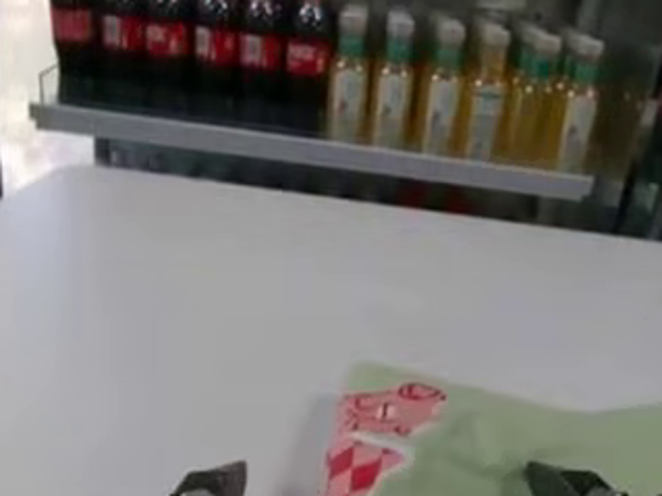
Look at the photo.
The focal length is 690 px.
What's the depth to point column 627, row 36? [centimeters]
103.3 cm.
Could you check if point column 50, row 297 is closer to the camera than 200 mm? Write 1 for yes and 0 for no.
0
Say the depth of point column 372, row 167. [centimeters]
108.8 cm.
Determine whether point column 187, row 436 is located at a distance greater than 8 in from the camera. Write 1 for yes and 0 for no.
1
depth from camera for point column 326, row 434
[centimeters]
28.3 cm.
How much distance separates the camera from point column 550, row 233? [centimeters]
56.1 cm.
